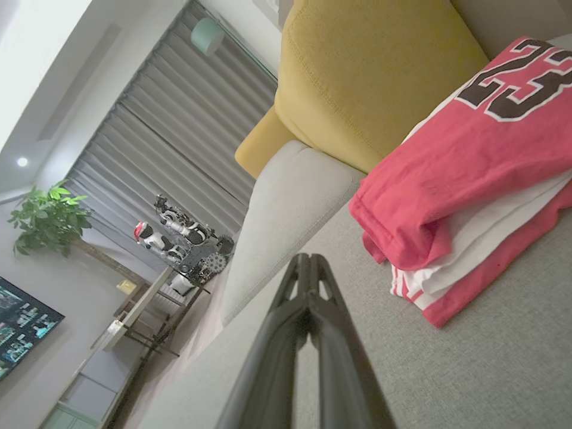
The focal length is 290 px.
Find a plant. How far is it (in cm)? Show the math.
Pixel: (50, 218)
Endpoints: (21, 254), (74, 195)
Size in the image = √((74 − 21)² + (254 − 195)²) = 79 px
True size ≈ 76.0 cm
Depth = focal length × true size / size in the image = 290 × 76.0 / 79 = 279.0 cm
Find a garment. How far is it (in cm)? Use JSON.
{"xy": [490, 167], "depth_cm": 20.9}
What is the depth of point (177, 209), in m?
3.082
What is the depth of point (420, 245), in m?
0.217
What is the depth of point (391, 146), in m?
0.607
